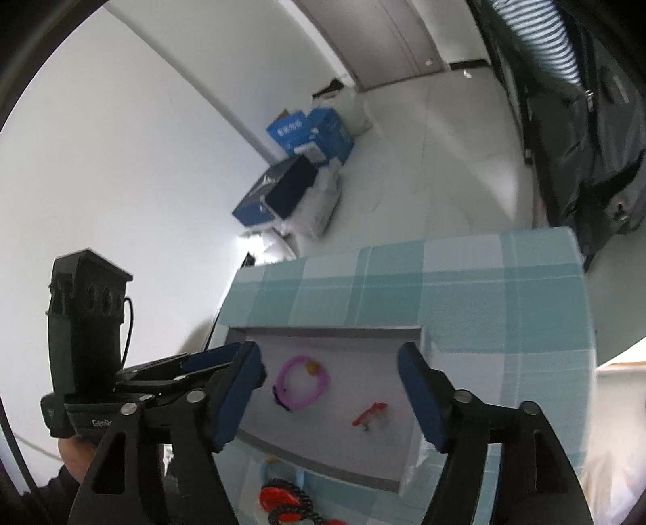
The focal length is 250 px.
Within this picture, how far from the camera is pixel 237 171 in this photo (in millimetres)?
1050

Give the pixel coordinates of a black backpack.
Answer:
(585,141)

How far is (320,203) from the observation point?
3.195ft

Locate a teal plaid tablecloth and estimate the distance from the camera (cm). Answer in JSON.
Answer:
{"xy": [464, 283], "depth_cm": 18.6}

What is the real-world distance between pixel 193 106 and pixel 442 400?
1.29 m

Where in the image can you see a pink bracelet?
(303,384)

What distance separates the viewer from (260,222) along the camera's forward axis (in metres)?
1.00

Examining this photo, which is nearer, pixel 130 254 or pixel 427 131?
pixel 130 254

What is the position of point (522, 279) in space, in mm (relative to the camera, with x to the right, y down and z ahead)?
(154, -1, 157)

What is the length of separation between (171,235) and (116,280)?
85.0 cm

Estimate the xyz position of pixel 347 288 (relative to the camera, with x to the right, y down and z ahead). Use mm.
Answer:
(18, 8, 252)

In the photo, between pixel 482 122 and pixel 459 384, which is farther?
pixel 482 122

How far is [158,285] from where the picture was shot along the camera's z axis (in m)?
0.81

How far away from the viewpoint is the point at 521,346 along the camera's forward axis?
137mm

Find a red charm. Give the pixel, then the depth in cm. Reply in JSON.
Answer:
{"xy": [370, 414], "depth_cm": 16.5}

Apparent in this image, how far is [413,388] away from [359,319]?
0.14 meters

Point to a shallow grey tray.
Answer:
[331,333]

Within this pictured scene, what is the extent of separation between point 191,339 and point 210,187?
665 millimetres

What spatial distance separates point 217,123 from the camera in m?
0.92

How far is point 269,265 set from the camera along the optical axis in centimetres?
34.5

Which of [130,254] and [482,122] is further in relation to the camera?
[482,122]

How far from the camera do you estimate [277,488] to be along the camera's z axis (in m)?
0.16
